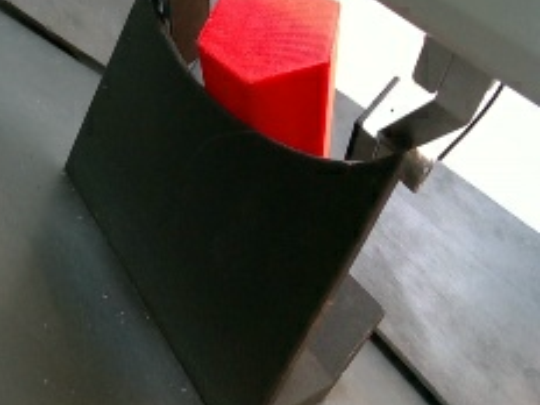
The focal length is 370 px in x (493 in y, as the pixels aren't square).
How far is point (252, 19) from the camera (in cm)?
12.5
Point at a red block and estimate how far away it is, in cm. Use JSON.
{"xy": [266, 50], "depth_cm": 11.7}
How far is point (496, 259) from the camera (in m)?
0.333
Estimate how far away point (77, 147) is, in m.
0.160
